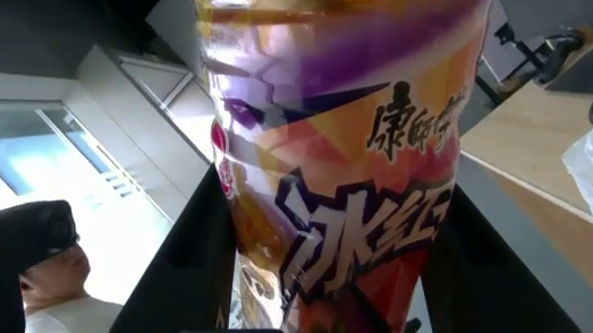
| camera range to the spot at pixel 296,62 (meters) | 0.063 |
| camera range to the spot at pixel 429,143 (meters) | 0.073 |
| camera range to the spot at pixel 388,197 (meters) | 0.075 |
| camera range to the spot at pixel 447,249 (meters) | 0.085 |
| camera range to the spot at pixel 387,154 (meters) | 0.070 |
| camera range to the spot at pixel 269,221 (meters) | 0.081 |
